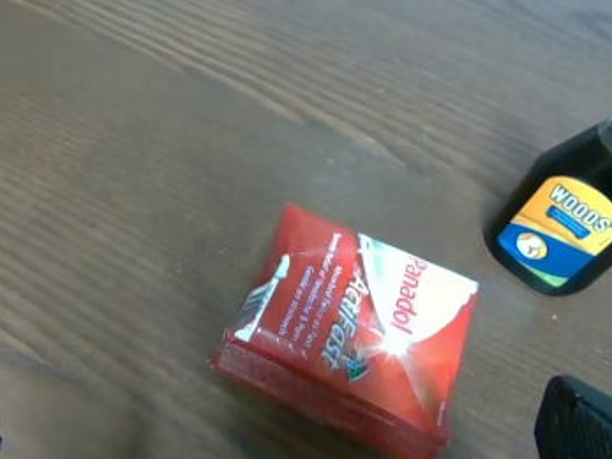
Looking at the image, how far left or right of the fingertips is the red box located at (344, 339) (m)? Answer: Right by 0.03 metres.
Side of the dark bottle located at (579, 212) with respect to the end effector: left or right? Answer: Right.
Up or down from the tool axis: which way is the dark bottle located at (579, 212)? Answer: Down.
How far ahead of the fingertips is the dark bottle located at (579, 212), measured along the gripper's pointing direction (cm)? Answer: Around 14 centimetres.
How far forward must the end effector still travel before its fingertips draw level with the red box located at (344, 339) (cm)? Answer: Around 9 centimetres.
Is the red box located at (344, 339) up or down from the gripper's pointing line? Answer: Down.
